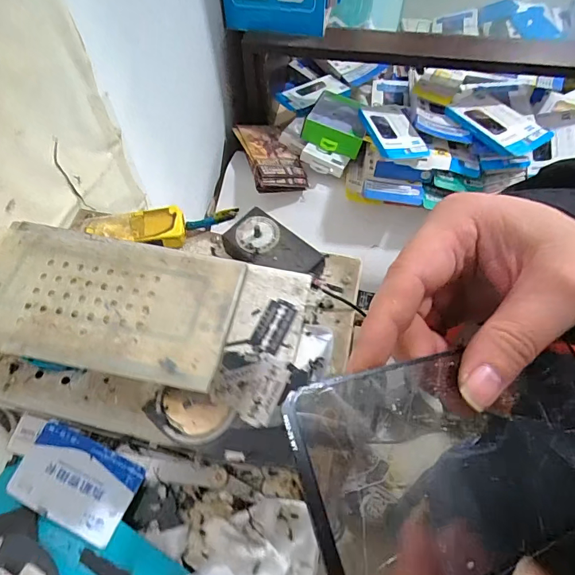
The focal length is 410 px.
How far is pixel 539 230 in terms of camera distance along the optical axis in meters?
0.177

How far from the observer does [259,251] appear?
1.232ft

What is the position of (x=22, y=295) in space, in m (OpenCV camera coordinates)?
(-0.161, 0.004, 0.248)

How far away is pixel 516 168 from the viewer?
2.944 ft

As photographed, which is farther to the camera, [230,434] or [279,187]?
[279,187]

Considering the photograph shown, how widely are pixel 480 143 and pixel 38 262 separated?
906mm

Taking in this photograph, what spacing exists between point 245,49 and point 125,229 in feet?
2.492

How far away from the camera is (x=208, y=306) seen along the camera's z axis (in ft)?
0.796

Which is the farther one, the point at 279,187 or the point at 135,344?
the point at 279,187

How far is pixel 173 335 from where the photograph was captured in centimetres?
23.4

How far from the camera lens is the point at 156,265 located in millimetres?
256

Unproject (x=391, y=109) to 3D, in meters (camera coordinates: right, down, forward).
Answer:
(0.243, -0.418, 0.953)

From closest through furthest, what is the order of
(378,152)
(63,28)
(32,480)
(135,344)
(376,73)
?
(135,344) < (32,480) < (63,28) < (378,152) < (376,73)

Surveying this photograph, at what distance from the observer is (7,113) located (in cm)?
38.9

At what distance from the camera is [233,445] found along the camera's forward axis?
0.256 metres

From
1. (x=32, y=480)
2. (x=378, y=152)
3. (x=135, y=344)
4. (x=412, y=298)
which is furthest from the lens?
(x=378, y=152)

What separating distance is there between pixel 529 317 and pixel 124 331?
202 mm

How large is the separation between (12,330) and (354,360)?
0.653ft

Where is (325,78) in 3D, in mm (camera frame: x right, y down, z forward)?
(104, -583, 1126)

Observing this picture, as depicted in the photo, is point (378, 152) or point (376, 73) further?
point (376, 73)

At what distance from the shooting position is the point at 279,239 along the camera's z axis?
0.379 metres

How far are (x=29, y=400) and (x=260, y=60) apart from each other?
0.949m

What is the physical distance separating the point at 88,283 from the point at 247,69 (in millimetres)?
933
